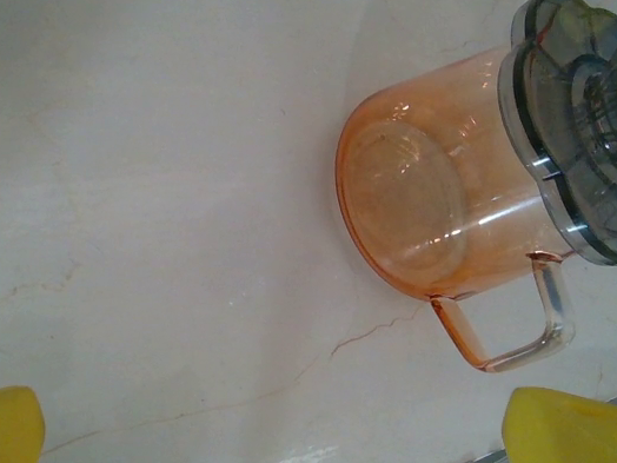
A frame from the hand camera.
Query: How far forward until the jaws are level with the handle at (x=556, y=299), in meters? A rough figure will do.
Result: Roughly 0.06 m.
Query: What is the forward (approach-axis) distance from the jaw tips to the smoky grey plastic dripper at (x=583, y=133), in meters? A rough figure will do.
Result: Approximately 0.07 m.
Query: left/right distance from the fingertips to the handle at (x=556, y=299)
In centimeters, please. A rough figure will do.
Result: Something like 9 cm to the right.
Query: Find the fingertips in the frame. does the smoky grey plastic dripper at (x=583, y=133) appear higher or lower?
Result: In the frame, the smoky grey plastic dripper at (x=583, y=133) appears higher than the fingertips.
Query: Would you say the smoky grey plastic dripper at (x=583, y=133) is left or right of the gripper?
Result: The smoky grey plastic dripper at (x=583, y=133)? right.
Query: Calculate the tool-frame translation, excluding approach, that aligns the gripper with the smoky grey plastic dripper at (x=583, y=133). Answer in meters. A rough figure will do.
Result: Move the gripper 0.10 m to the right and 0.04 m up.
